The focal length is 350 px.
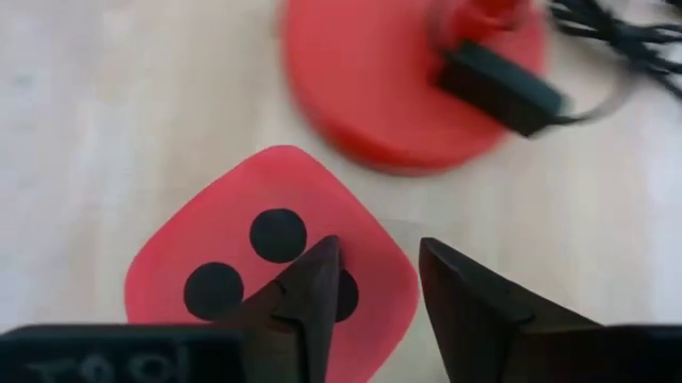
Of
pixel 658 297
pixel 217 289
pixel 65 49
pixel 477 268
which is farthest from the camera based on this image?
pixel 658 297

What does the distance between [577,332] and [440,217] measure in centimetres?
11.4

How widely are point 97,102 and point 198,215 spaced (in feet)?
0.247

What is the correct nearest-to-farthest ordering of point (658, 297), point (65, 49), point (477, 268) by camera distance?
point (477, 268)
point (65, 49)
point (658, 297)

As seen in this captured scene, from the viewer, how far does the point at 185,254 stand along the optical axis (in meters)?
0.116

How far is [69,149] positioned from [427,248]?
5.92 inches

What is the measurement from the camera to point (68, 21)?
14.2 centimetres

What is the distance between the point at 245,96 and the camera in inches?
5.83

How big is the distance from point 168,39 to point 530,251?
0.610 feet

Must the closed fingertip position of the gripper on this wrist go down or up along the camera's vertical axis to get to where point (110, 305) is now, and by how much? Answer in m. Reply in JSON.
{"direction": "down", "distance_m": 0.030}

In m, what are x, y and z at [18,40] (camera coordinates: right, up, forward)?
(-0.134, 0.063, 0.141)

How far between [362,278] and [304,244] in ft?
0.078

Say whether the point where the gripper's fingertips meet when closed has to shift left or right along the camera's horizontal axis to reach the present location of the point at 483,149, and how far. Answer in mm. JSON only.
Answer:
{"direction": "right", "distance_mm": 45}

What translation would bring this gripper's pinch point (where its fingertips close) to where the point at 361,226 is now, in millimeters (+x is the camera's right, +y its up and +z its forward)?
(-4, 7, 13)

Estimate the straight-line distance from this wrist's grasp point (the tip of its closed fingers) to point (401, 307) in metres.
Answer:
0.029

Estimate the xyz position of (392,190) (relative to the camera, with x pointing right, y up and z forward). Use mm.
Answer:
(21, 1, 154)

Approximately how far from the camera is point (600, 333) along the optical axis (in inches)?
1.55

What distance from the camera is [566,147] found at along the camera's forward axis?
0.159 meters

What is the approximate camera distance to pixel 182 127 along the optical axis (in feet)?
0.481

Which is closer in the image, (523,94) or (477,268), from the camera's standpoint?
(477,268)

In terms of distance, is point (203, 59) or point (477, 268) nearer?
point (477, 268)

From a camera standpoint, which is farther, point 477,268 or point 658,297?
point 658,297

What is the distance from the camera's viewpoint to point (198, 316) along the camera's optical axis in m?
0.114

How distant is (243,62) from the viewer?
0.148 meters

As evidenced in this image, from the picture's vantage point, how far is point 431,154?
136 mm

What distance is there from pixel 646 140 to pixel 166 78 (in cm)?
22.0

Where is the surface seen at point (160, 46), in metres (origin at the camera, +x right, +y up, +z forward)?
(-0.078, 0.062, 0.145)
